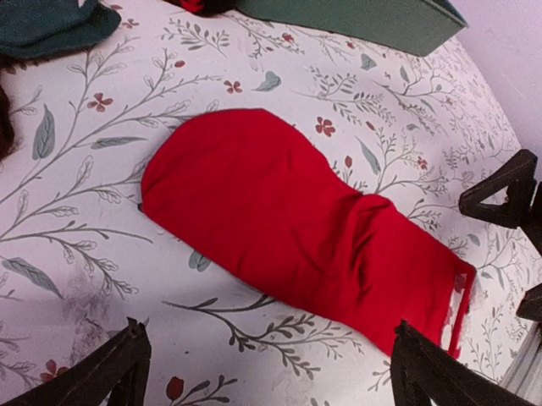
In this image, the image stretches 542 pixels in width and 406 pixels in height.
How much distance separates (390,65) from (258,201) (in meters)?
0.245

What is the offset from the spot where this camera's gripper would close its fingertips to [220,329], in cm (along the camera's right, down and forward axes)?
(-2.2, 0.8, 2.8)

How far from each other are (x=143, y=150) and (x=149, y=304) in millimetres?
76

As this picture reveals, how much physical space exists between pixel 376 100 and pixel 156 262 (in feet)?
0.718

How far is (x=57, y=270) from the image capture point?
0.102 metres

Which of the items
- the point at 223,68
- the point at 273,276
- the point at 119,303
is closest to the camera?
the point at 119,303

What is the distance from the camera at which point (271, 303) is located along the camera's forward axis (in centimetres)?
13.6

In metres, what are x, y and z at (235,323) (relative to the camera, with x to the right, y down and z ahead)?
(-0.016, 0.058, 0.125)

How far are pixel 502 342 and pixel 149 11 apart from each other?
1.442ft

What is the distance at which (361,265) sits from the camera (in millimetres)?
138

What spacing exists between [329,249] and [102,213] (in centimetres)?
11.2

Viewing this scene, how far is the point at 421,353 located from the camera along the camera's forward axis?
0.070 m

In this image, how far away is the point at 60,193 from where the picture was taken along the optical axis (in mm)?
113

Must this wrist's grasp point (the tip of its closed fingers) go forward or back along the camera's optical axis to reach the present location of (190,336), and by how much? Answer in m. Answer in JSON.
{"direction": "forward", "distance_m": 0.022}

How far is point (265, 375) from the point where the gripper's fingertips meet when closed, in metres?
0.043

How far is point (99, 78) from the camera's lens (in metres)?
0.140

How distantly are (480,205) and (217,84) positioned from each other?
0.210 metres

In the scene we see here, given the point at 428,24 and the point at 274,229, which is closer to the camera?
the point at 274,229

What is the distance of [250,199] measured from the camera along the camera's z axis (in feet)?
0.450

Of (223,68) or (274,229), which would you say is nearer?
(274,229)

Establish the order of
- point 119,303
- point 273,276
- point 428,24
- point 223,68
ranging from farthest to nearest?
point 428,24 > point 223,68 > point 273,276 > point 119,303

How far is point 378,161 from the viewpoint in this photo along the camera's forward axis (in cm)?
20.3

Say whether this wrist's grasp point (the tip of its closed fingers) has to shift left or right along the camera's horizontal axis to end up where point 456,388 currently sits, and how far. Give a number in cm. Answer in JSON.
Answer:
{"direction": "right", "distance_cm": 4.6}

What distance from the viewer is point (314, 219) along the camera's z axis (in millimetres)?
148

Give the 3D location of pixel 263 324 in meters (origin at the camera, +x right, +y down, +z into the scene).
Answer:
(-0.002, 0.060, 0.130)

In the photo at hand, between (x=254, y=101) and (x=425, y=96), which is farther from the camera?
(x=425, y=96)

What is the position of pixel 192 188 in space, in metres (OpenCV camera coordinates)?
(-0.035, -0.005, 0.129)
